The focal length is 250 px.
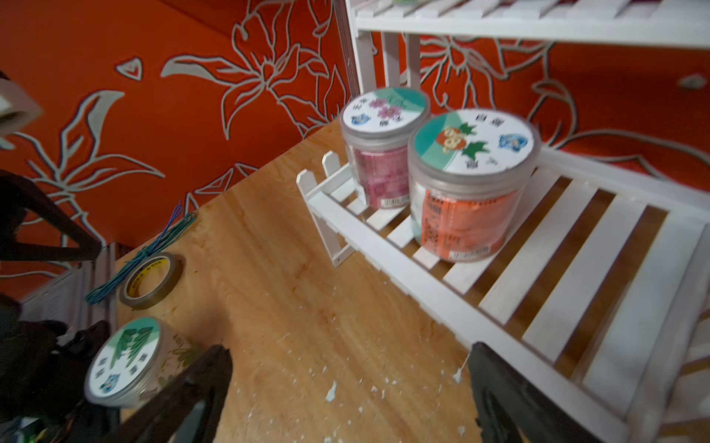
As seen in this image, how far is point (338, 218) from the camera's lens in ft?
0.855

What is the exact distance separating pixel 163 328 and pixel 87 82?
44.5 cm

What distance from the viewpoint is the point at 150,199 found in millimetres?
576

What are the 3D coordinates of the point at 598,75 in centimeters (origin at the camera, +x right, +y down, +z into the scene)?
(34.8, -18.2, 34.3)

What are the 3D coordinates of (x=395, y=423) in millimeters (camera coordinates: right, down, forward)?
(50, 200, 256)

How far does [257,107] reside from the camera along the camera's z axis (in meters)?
0.628

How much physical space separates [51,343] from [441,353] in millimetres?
467

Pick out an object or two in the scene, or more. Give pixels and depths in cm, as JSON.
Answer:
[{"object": "pumpkin-lidded jar", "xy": [472, 141], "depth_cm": 17.2}, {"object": "pink-flower-lidded jar", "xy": [384, 114], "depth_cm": 22.2}]

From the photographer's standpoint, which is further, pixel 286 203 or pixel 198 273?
pixel 286 203

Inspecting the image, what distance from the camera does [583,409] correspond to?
133 millimetres

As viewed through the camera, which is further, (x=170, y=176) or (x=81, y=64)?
(x=170, y=176)

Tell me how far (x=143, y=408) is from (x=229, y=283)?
385 millimetres

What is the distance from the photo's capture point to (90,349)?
0.373 meters

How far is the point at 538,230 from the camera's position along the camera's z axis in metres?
0.214

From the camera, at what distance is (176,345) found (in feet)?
0.987

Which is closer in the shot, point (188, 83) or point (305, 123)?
point (188, 83)

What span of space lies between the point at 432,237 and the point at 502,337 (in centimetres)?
7.9

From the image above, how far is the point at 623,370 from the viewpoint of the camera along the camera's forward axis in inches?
5.65
